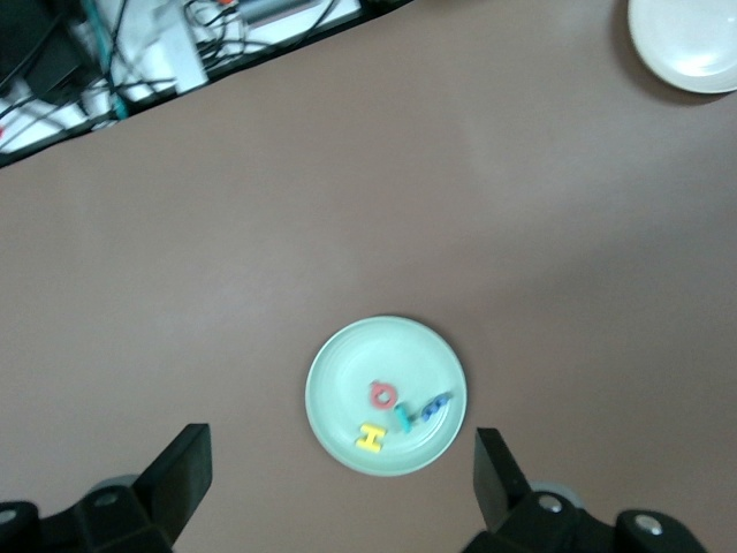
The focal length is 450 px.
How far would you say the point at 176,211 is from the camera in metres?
0.59

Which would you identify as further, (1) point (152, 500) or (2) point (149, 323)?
(2) point (149, 323)

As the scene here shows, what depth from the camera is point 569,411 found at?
22.58 inches

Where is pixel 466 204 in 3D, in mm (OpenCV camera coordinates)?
(122, -99, 574)

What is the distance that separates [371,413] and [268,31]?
51.5cm

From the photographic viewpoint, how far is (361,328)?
1.877ft

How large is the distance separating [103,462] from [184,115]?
1.576ft

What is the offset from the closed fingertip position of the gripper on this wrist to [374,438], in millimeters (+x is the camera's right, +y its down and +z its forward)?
(14, 141, 413)

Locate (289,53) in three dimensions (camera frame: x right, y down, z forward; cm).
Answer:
(-10.8, -29.8, 58.1)

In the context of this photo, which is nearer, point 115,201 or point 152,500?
point 152,500

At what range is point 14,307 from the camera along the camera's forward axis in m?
0.60

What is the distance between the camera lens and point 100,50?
58.7 centimetres

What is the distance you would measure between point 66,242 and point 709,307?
849 millimetres

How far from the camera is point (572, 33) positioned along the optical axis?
0.56 m

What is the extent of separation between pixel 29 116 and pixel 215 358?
1.354 ft

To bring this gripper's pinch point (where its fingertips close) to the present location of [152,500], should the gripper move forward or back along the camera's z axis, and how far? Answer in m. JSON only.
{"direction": "back", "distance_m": 0.051}

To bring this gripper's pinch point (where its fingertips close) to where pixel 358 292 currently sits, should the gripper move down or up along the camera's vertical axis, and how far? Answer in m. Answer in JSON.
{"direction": "up", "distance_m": 0.048}

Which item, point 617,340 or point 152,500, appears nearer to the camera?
point 152,500

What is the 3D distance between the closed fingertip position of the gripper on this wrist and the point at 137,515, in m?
0.08

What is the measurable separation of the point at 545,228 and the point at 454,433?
11.17 inches

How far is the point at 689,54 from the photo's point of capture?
1.811ft

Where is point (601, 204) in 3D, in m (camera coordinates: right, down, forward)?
(0.293, -0.098, 0.567)

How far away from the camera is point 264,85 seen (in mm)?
583

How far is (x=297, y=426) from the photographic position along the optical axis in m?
0.59

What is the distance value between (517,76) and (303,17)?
0.29 m
